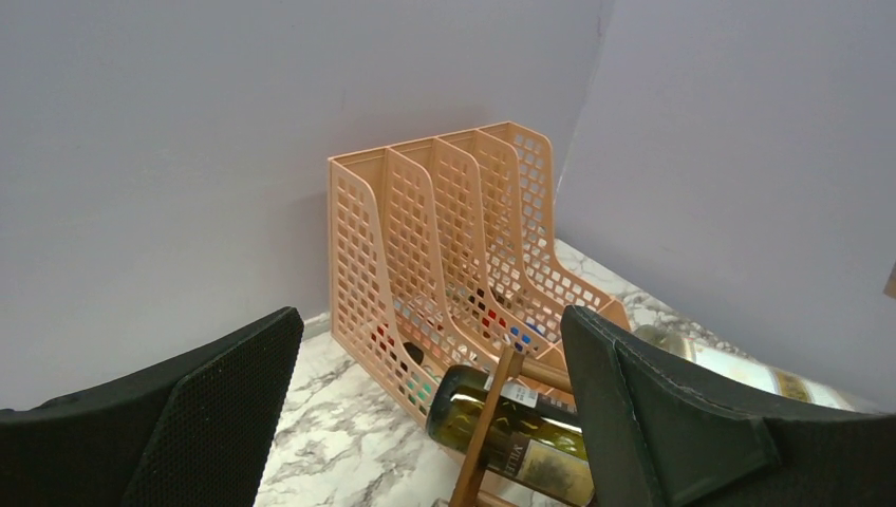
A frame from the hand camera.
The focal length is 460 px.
Q1. How much space is there between your fingertips and the bottle at (533, 449)?
A1. Straight-line range from the fingertips to the bottle at (533, 449): 263 millimetres.

